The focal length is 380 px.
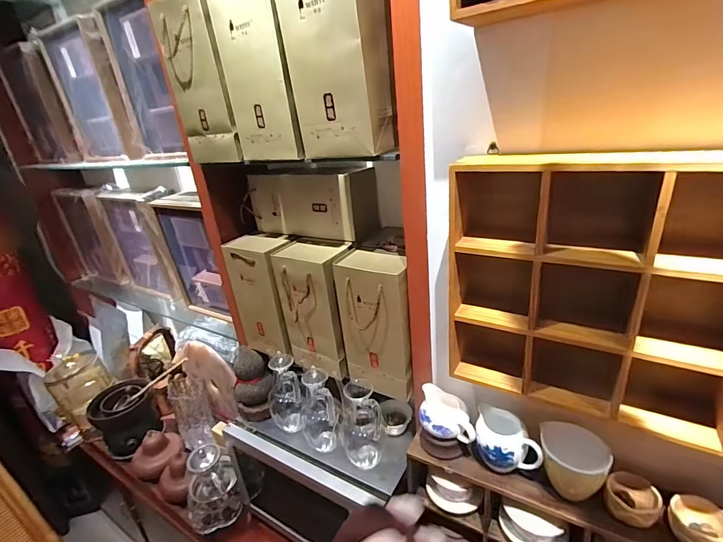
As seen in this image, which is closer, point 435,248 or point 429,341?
point 435,248

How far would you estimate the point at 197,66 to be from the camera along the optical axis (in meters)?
0.645

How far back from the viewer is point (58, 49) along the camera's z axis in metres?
1.012

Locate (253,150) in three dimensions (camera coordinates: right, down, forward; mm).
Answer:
(-186, -209, 651)

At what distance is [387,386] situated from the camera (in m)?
0.718

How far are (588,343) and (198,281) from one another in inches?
41.65

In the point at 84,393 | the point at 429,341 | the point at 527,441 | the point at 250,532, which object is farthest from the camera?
the point at 84,393

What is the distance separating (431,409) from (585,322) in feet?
0.878

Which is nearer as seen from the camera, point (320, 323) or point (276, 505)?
point (320, 323)

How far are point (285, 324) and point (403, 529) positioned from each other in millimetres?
548

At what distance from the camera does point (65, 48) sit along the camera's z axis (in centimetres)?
99.8

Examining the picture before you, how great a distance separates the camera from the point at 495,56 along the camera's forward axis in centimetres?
42.5

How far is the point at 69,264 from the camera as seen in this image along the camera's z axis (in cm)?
178.5

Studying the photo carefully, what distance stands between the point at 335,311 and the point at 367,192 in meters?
0.252

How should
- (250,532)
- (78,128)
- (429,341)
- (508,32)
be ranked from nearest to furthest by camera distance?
(508,32), (429,341), (250,532), (78,128)

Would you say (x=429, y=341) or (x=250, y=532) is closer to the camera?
(x=429, y=341)

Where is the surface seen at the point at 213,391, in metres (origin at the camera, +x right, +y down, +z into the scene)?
(-0.493, 0.402, 1.249)

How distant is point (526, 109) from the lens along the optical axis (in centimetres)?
43.2

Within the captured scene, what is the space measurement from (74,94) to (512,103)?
1.238 meters

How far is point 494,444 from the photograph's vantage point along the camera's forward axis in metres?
0.532

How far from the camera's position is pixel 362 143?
0.529 metres

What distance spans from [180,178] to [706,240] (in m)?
1.285

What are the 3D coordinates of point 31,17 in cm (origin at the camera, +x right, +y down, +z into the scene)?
(-103.7, -79.7, 117.8)
